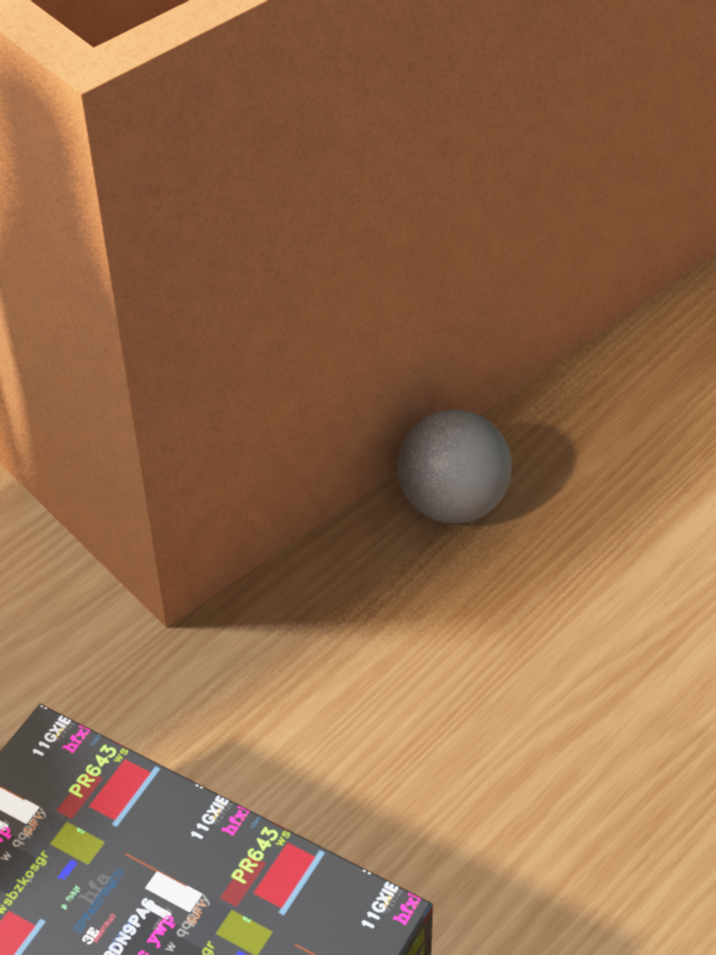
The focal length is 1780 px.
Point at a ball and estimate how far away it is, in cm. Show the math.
Position in the image: (454, 466)
Edge pixels: (398, 466), (511, 466)
Apparent size = 511 − 398 = 113 px
True size ≈ 3.9 cm
Depth = focal length × true size ÷ apparent size = 1780 × 3.9 ÷ 113 = 61.4 cm
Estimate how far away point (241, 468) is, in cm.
57.8
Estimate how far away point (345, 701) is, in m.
0.582
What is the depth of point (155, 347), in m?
0.513
